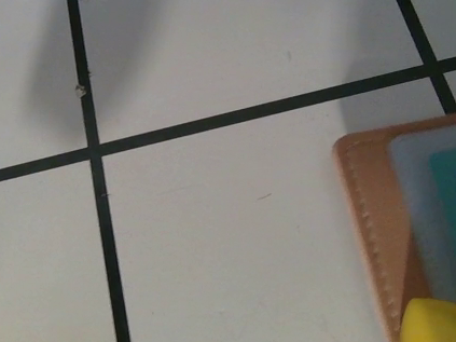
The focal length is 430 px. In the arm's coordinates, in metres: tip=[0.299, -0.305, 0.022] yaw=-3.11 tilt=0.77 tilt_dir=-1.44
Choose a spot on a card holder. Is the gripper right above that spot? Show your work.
Card holder: at (370, 217)
Where the gripper would land: (196, 316)
Gap right in the picture ≈ 0.045 m
Gap up in the picture ≈ 0.024 m
Picture right, in the arm's axes = (cos(yaw), sin(yaw)) = (cos(-3.11), sin(-3.11)) = (-1.000, -0.032)
Picture up, in the arm's axes = (-sin(yaw), cos(yaw)) = (0.032, -1.000)
Move = gap right × picture right + gap up × picture up = 0.045 × (-1.000, -0.032) + 0.024 × (0.032, -1.000) = (-0.044, -0.025) m
Goal = tip + move = (0.299, -0.305) + (-0.044, -0.025) = (0.255, -0.330) m
Length of the move = √((-0.044)² + (-0.025)²) = 0.051 m
Lined up (within 0.02 m)? 0.051 ≥ 0.02, so no
